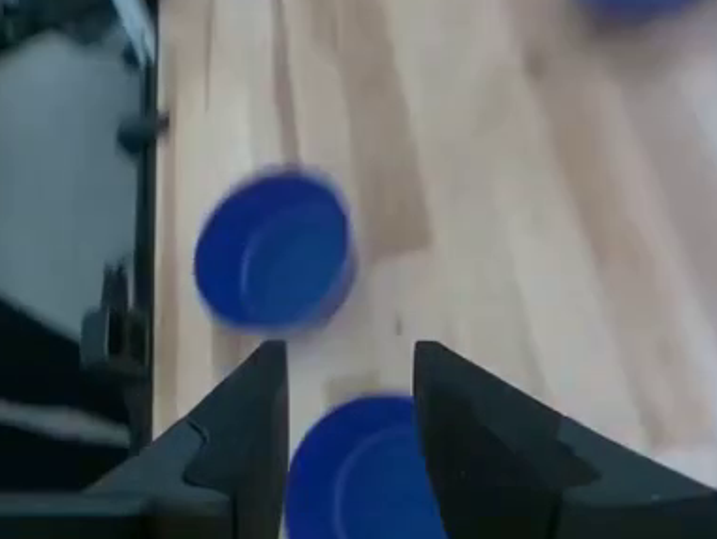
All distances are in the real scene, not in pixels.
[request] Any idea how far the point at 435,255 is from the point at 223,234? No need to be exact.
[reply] 16 centimetres.
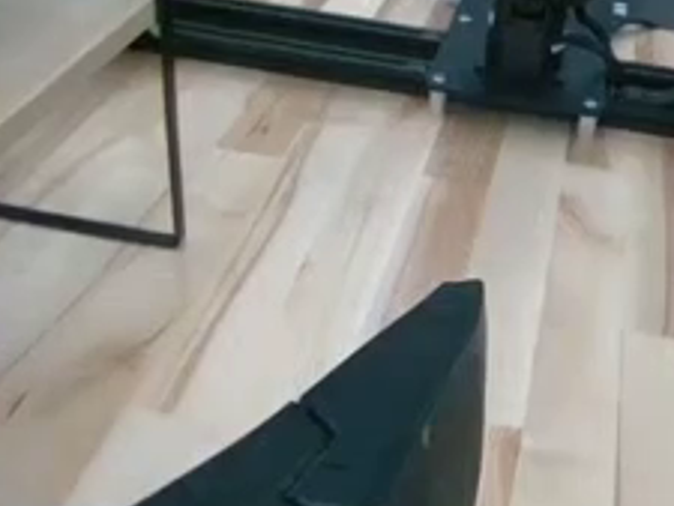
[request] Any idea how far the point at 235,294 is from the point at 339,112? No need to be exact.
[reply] 21 centimetres.
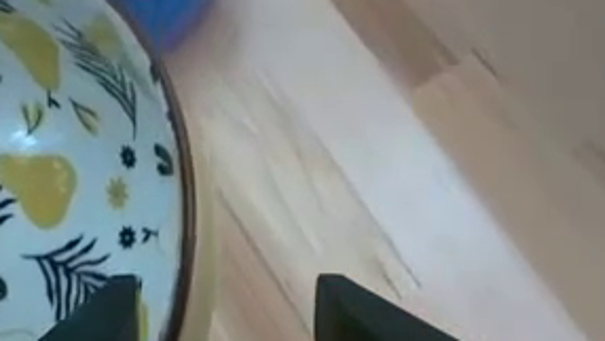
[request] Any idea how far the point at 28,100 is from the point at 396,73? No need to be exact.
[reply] 22 centimetres.
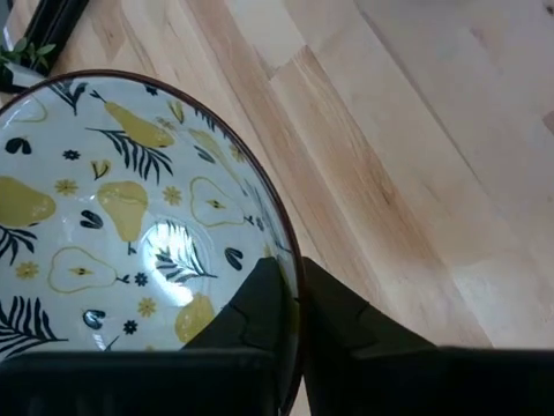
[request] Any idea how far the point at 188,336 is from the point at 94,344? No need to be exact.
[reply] 4 centimetres.
